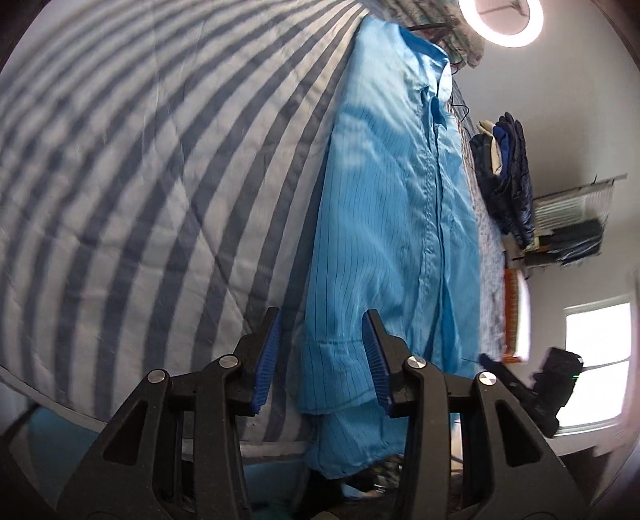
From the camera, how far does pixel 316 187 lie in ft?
0.534

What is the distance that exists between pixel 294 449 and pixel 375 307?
110mm

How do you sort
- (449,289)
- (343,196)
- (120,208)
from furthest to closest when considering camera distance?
1. (449,289)
2. (343,196)
3. (120,208)

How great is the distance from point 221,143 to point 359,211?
0.098 m

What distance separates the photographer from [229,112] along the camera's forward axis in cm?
12.6

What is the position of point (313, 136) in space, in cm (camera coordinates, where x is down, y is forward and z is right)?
(-8.6, 16.8, -0.5)

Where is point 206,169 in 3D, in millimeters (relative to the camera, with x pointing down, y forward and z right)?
(-44, 115, -60)

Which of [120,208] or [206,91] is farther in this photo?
[206,91]

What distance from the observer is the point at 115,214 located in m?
0.082

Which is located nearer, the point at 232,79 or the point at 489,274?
the point at 232,79

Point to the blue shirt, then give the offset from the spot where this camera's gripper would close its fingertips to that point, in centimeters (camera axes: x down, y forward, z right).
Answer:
(392, 224), offset (-5.9, 6.9, 6.1)

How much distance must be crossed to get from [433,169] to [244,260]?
10.13 inches

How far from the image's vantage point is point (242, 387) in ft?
0.222

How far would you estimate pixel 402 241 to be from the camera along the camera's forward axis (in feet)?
0.681

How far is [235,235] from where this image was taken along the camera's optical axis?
0.122 metres

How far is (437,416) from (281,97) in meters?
0.200

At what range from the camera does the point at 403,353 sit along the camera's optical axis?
0.084m

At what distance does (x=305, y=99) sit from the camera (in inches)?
6.69

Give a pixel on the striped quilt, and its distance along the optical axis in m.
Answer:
(140, 180), 0.091 m
